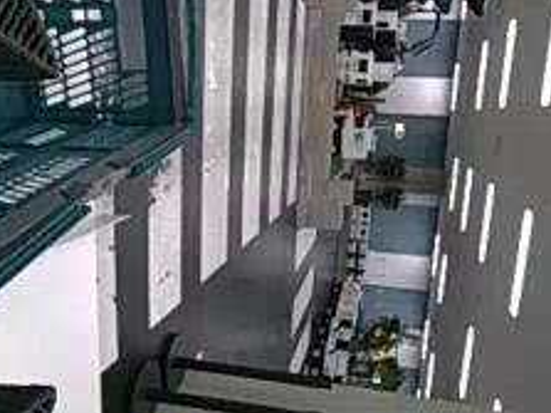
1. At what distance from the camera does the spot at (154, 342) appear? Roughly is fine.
Approximately 2.67 m.
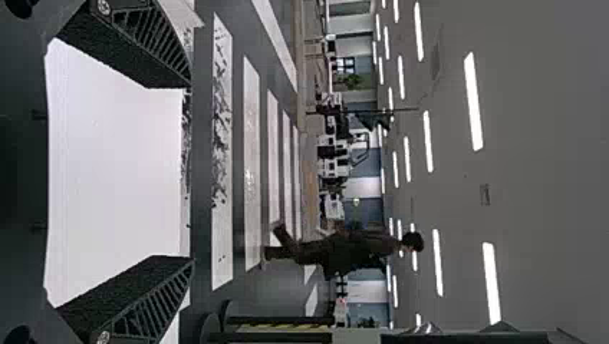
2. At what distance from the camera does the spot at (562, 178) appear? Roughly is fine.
Approximately 2.40 m.
